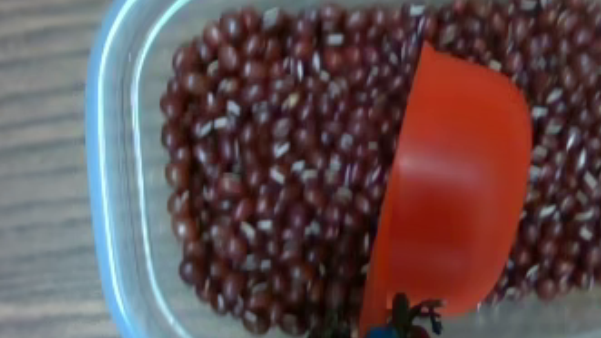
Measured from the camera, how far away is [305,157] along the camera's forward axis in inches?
6.79

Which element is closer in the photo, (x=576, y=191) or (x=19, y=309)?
(x=576, y=191)

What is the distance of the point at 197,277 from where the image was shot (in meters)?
0.167

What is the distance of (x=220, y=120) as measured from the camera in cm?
16.6

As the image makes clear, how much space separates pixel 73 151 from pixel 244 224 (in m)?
0.080

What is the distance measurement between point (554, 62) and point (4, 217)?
187 mm

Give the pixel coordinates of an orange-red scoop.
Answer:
(445, 186)

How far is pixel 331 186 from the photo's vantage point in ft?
0.564

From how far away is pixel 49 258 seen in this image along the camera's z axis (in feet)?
0.704

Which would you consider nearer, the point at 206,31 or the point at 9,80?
the point at 206,31

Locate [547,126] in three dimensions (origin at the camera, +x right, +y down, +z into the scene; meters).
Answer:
(0.074, -0.013, 0.168)

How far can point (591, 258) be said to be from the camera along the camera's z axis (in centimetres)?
16.3

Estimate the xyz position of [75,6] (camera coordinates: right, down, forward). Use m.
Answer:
(-0.076, -0.056, 0.213)

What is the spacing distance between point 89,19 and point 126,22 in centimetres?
8.6

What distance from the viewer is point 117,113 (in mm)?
139

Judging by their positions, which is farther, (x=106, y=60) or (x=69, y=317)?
(x=69, y=317)

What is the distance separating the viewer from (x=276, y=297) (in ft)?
0.551

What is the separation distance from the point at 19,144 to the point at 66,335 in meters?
0.066
